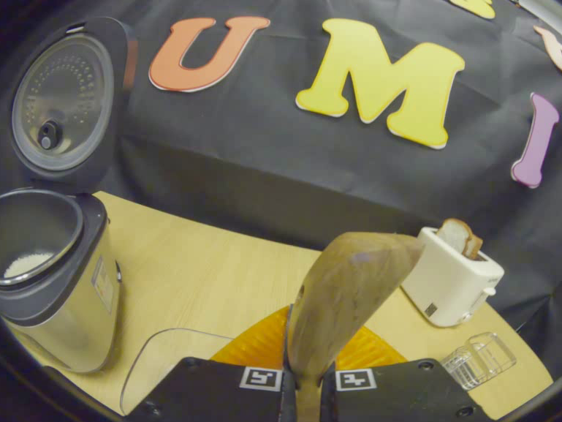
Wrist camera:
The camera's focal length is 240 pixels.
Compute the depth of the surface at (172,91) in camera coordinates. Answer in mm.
553 millimetres
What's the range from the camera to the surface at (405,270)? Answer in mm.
69 millimetres
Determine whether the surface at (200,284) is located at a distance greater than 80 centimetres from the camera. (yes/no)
no
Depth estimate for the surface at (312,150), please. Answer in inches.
20.9 inches
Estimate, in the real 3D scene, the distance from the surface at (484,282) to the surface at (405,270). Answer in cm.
40.6 centimetres
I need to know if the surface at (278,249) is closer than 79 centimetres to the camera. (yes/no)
yes
